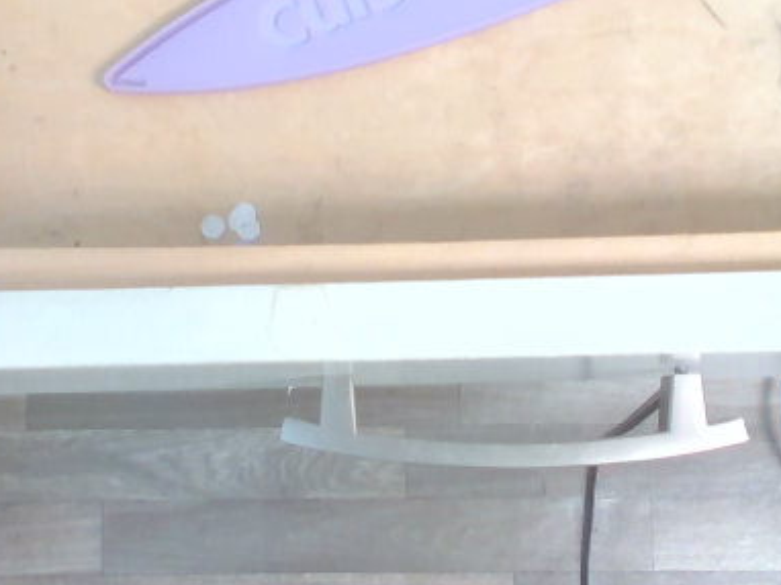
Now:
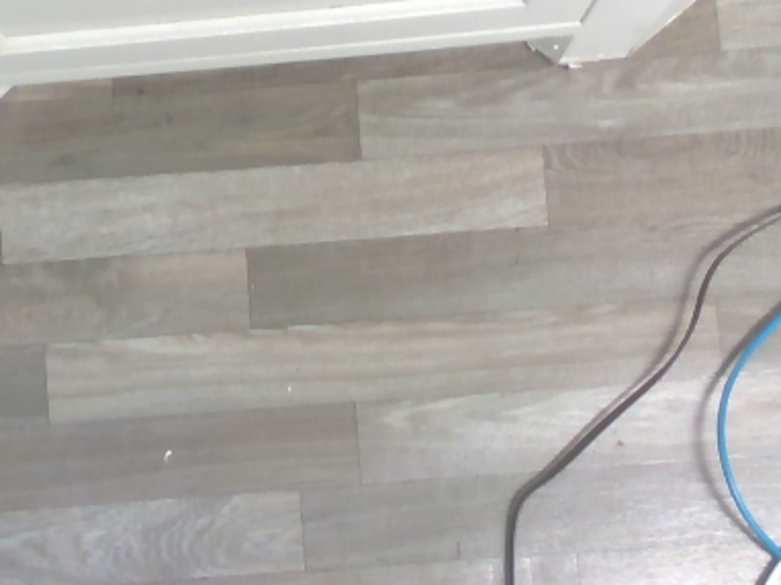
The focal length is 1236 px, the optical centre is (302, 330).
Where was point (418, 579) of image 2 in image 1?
[506, 512]
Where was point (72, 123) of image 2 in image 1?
hidden
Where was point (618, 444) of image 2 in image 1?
hidden
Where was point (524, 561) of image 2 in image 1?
[602, 502]
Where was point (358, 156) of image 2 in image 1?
hidden
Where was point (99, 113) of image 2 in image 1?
hidden
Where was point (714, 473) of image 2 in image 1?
[778, 434]
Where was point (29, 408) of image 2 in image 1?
hidden
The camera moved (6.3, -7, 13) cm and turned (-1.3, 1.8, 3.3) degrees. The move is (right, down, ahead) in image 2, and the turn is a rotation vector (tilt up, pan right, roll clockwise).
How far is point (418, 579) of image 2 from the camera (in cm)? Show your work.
Same point in image 1: (506, 512)
Lens distortion: small
Without the rotation = (506, 512) rotated by (1.3, -1.8, -3.3) degrees = (475, 472)
Parallax in y = 472 - 579 = -107 px
Pixels from centre = 472 - 330 = 142 px
Depth = (focal length * move down - pixels from centre * move ahead) / parallax = (1236 * (-7) - 142 * 13) / (-107) = (-8652 - 1846) / (-107) = -10498 / (-107) = 98.1 cm
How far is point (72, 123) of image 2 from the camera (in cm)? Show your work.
Same point in image 1: hidden, so can't triangulate
Depth by eye ~ 99.2 cm
